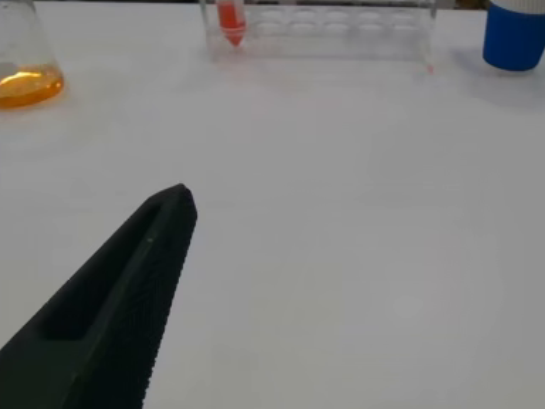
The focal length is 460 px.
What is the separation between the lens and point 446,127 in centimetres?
40.4

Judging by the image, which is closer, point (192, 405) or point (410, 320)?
point (192, 405)

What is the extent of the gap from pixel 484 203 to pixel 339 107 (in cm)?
17.3

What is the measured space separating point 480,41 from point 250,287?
43.3cm

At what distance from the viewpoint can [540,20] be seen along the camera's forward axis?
0.420m

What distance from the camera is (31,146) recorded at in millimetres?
423

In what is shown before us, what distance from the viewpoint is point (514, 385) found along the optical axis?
8.83 inches

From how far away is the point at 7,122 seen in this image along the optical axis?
45.3cm

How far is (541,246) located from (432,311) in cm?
10.0

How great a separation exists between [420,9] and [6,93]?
0.410m

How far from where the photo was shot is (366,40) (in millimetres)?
504

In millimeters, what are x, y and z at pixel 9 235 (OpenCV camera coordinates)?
(-178, 21, 342)

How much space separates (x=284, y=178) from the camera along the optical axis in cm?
36.6

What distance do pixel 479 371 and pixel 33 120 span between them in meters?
0.428

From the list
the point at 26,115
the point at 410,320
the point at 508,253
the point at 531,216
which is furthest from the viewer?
the point at 26,115

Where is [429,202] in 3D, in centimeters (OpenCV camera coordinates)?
(11.8, -0.2, 33.3)

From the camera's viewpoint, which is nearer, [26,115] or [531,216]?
[531,216]

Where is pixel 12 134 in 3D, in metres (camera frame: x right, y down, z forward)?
(-0.223, -0.061, 0.438)

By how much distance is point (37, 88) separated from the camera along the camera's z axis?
0.467 m

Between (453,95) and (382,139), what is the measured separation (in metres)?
0.110

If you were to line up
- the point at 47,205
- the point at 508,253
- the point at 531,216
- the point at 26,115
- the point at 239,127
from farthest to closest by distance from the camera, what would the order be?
the point at 26,115 → the point at 239,127 → the point at 47,205 → the point at 531,216 → the point at 508,253

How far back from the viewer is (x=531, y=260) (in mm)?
283

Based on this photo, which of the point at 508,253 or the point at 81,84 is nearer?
the point at 508,253
